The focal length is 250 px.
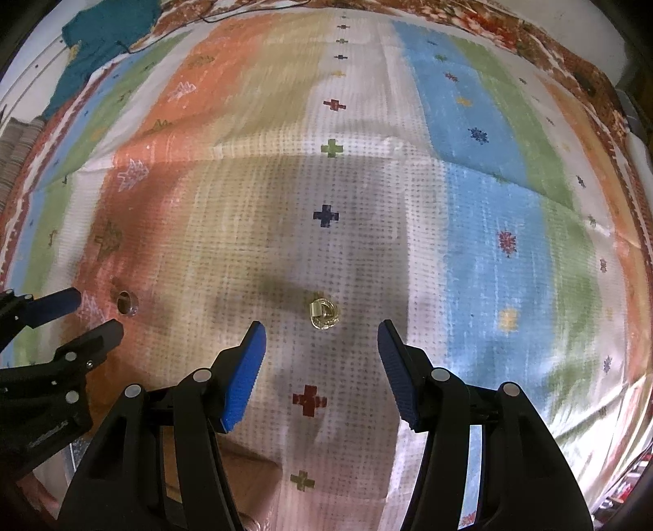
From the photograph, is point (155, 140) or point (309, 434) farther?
point (155, 140)

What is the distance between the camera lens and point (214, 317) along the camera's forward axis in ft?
0.48

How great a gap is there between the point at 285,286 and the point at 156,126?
234mm

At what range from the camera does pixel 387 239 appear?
0.514 feet

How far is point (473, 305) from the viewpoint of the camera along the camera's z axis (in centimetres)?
14.6

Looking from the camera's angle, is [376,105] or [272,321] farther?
[376,105]

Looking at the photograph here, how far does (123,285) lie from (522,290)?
12.20 inches

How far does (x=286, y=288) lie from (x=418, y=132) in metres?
0.17

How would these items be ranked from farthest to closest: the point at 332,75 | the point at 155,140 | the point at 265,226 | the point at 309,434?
the point at 332,75 > the point at 155,140 > the point at 265,226 > the point at 309,434

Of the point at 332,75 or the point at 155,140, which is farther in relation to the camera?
the point at 332,75

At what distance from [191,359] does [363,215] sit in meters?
0.15

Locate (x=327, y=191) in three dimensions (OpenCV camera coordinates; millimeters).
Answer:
(1, -52, 167)

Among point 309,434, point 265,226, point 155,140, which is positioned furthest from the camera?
point 155,140

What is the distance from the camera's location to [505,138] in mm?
191

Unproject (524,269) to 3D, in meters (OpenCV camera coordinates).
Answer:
(0.158, 0.002, 0.153)

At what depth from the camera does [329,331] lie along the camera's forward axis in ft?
0.47

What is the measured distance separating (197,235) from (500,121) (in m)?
0.33

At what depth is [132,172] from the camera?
0.18 meters

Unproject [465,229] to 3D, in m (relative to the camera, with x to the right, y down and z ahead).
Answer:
(0.101, -0.027, 0.159)

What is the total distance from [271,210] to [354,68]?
201 mm

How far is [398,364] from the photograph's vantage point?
0.09 meters

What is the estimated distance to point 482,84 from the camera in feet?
0.73

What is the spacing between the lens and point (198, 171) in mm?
176
